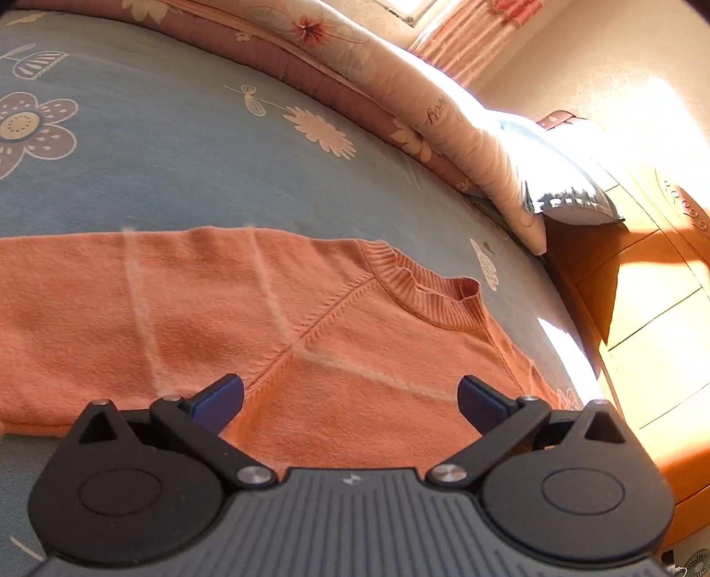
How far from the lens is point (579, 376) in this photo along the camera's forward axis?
0.652 meters

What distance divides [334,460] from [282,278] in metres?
0.148

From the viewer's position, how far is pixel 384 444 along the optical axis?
0.236 meters

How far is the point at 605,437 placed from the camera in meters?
0.067

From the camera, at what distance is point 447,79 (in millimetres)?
792

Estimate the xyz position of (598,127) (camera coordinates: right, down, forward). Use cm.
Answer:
(116.2, -81.1, 106.5)

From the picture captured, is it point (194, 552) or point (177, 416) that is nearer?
point (194, 552)

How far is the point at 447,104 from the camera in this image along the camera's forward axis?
0.644 meters

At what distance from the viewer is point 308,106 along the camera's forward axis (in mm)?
577

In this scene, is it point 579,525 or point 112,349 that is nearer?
point 579,525

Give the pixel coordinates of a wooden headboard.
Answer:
[656, 284]

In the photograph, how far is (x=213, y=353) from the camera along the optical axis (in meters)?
0.191

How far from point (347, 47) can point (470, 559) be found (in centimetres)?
74.5

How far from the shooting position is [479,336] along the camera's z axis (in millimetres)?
410

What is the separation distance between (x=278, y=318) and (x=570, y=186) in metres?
0.975

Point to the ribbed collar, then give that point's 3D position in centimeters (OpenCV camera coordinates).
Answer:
(425, 292), at (8.9, -0.9, 38.9)

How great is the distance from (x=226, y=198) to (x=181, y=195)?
4.7 centimetres

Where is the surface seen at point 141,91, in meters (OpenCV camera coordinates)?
(-0.273, -0.272, 0.302)

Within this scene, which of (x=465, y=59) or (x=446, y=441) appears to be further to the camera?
(x=465, y=59)
